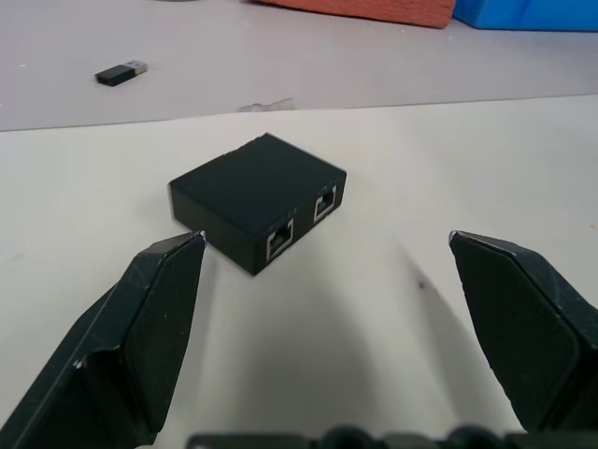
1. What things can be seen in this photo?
A black box with two ports, a small USB stick, part of a red object, part of a blue object and two dark gripper fingers are in view on a pale surface.
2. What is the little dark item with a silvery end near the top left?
It looks like a small USB stick or dongle.
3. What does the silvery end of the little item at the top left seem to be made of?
Shiny metal
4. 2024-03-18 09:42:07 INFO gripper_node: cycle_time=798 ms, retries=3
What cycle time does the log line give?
The log line gives a cycle time of 798 ms.
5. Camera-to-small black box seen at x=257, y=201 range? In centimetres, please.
12.9
